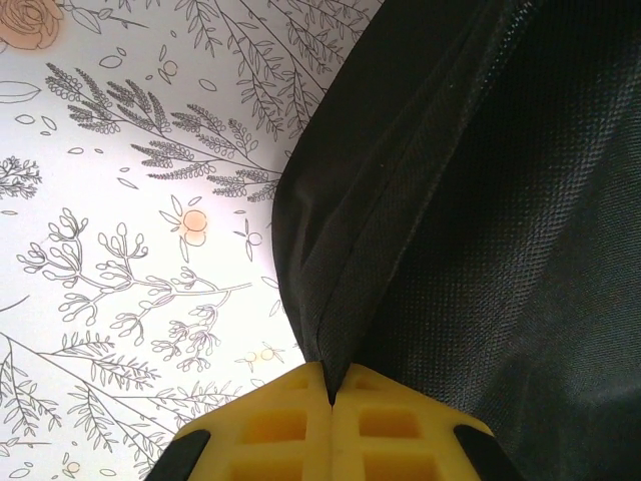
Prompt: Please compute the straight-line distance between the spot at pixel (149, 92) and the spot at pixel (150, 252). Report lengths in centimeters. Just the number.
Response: 7.1

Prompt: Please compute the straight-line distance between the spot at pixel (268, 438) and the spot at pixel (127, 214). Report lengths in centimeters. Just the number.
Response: 14.0

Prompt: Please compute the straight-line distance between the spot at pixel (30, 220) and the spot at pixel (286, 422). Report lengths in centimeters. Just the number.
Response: 16.1

